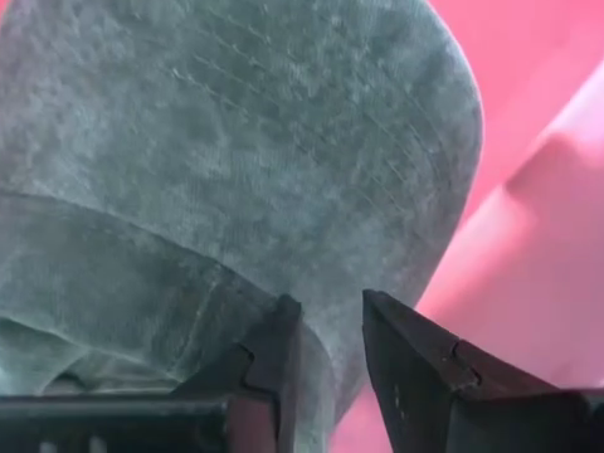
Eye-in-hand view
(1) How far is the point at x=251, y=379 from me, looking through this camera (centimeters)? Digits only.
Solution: 6.0
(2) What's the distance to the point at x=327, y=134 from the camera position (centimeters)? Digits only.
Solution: 9.6
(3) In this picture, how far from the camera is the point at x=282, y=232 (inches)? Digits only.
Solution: 3.9
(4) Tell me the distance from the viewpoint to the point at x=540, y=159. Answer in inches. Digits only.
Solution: 5.6
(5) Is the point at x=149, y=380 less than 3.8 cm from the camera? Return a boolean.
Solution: False
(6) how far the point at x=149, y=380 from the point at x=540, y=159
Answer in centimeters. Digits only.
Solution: 14.1
